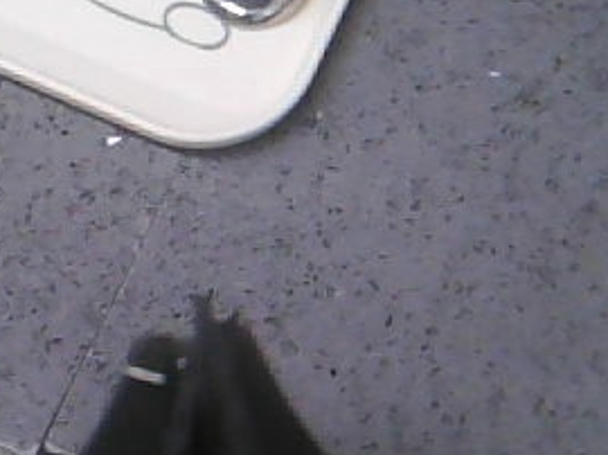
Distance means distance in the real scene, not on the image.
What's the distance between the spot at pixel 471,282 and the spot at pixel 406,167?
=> My estimate is 0.036 m.
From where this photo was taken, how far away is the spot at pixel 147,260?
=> I'd estimate 0.302 m.
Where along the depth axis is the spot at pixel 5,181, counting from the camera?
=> Somewhere near 0.306 m.
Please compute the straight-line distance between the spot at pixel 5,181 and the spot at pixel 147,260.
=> 0.047 m
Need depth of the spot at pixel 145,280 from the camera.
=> That's 0.300 m.
